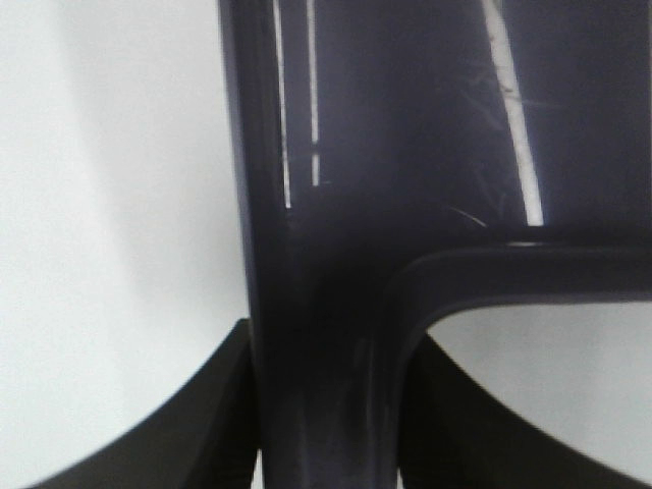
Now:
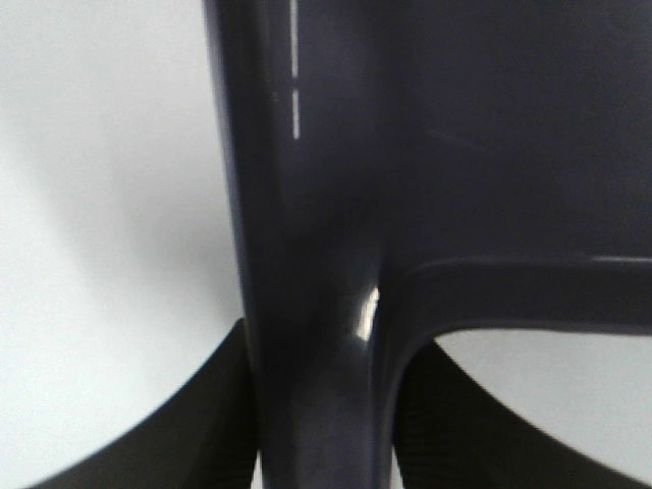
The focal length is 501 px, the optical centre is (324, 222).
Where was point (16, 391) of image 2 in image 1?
[83, 268]
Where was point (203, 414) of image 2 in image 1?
on the gripper
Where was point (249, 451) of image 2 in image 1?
on the gripper
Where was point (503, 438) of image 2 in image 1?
on the gripper
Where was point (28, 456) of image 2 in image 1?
[65, 345]
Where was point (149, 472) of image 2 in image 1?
on the gripper
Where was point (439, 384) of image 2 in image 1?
on the gripper
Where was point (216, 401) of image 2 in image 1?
on the gripper
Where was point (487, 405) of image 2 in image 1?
on the gripper
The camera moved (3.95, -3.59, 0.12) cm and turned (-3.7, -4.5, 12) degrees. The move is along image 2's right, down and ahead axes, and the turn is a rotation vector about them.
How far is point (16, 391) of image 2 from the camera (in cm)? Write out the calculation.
In image 1: (83, 268)
Lens distortion: small
With the camera's turn undone = (83, 268) rotated by (3.7, 4.5, -12) degrees = (142, 278)
Shift in x = 142 − 16 = 126 px
Pixels from centre = 142 − 324 = -182 px
Depth = (focal length × move right − pixels from centre × move ahead) / shift = (501 × 3.95 − (-182) × 0.12) / 126 = (1978.95 − (-21.84)) / 126 = 2000.79 / 126 = 15.9 cm
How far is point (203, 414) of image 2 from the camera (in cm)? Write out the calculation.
In image 1: it moves with the camera, so can't triangulate
Depth ≈ 7.8 cm
